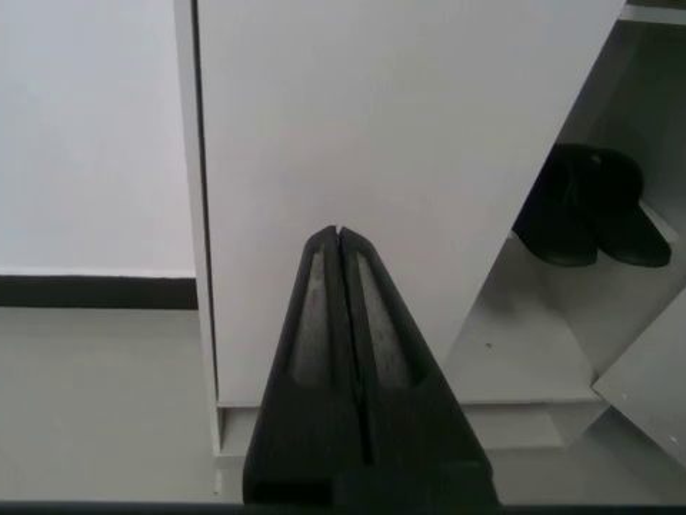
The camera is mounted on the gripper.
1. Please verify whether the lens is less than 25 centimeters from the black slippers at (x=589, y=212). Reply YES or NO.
NO
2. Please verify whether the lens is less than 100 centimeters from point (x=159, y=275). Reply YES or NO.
YES
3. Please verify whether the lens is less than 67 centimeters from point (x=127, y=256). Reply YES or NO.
YES
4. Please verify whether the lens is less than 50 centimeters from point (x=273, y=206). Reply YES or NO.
YES
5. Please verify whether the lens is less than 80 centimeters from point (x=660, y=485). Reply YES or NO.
YES
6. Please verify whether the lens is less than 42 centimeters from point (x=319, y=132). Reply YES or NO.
YES
